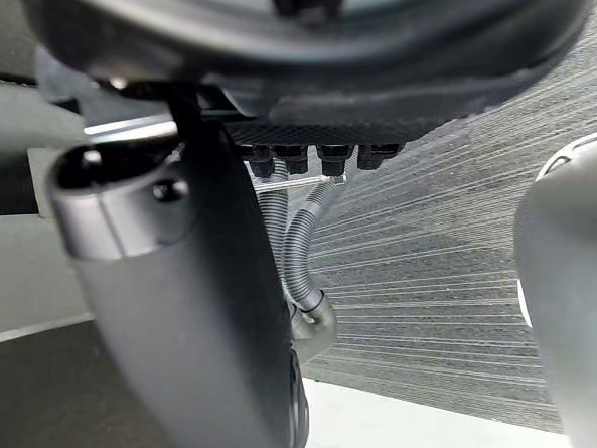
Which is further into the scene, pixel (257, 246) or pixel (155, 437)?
Pixel (155, 437).
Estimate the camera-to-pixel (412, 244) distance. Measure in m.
0.662 m.
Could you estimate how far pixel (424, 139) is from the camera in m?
0.612 m.
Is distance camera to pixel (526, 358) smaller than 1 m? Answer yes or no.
Yes.
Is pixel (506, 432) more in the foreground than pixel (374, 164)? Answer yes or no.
No.
